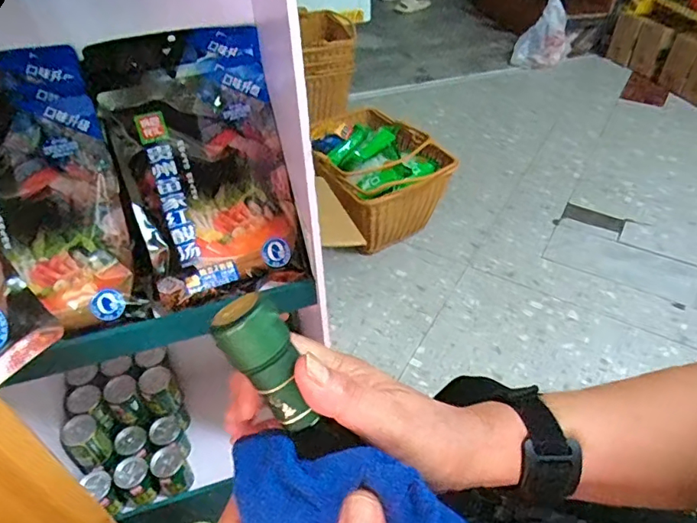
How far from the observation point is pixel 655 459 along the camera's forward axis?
28.0 cm

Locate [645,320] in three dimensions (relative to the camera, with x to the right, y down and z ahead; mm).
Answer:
(774, 154, 1322)

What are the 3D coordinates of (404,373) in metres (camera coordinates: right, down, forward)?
(0.135, 0.269, 1.221)

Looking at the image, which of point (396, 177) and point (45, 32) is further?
point (396, 177)

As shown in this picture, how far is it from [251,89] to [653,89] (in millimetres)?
2376

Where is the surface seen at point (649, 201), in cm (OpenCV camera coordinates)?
(101.3, -20.2, 170.5)

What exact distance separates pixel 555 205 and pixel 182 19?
1.47m

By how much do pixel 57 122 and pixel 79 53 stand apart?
7.7 centimetres

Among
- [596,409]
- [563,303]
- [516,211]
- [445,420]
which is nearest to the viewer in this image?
[445,420]

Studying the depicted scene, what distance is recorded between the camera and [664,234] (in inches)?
62.16

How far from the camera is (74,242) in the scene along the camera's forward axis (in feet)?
1.77

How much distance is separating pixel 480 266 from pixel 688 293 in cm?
55.0

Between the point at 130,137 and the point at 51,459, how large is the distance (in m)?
0.34

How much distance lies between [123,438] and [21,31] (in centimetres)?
59.0

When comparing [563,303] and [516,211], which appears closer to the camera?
[563,303]

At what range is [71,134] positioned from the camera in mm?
541

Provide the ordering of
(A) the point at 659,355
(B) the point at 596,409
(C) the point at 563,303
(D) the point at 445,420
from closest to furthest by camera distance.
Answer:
(D) the point at 445,420
(B) the point at 596,409
(A) the point at 659,355
(C) the point at 563,303

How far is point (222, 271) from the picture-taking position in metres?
0.58

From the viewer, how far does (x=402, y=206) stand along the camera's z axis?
4.635 feet

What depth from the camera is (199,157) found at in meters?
0.59

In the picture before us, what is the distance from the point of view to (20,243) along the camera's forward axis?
52.2 cm

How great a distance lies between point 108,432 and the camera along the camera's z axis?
80.9 cm

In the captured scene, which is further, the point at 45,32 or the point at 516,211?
the point at 516,211
